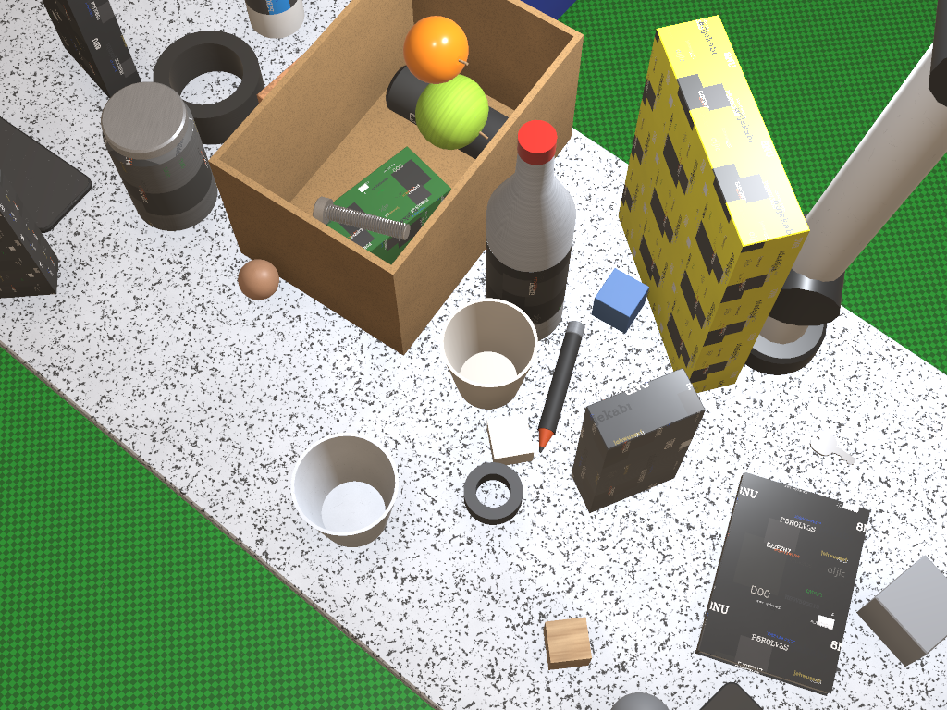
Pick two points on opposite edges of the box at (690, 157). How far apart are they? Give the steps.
True size ≈ 26.5 cm
Endpoints: (652, 50), (755, 340)
Size in pixels = √((755 − 652)² + (340 − 50)²) = 308 px
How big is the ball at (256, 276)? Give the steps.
True size ≈ 3.7 cm
Endpoints: (249, 262), (267, 297)
Size in pixels = √((267 − 249)² + (297 − 262)²) = 39 px
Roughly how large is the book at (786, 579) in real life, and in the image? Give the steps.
True size ≈ 17.2 cm
Endpoints: (762, 675), (810, 492)
Size in pixels = √((810 − 762)² + (675 − 492)²) = 189 px
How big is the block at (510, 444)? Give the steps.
True size ≈ 4.3 cm
Endpoints: (505, 417), (514, 463)
Size in pixels = √((514 − 505)² + (463 − 417)²) = 47 px
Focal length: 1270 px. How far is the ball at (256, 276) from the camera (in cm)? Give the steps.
Depth = focal length × true size ÷ size in pixels = 1270 × 3.7 ÷ 39 = 120.5 cm
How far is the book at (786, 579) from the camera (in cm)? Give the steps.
Depth = focal length × true size ÷ size in pixels = 1270 × 17.2 ÷ 189 = 115.6 cm
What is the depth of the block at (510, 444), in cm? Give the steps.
Depth = focal length × true size ÷ size in pixels = 1270 × 4.3 ÷ 47 = 116.2 cm
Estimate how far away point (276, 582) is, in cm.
207.5
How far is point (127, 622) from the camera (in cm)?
205.0
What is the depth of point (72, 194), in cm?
128.6
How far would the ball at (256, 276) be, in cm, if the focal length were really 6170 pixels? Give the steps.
Depth = focal length × true size ÷ size in pixels = 6170 × 3.7 ÷ 39 = 585.4 cm
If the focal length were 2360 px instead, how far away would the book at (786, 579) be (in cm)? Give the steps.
Depth = focal length × true size ÷ size in pixels = 2360 × 17.2 ÷ 189 = 214.8 cm
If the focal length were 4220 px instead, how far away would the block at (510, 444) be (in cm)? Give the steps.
Depth = focal length × true size ÷ size in pixels = 4220 × 4.3 ÷ 47 = 386.1 cm
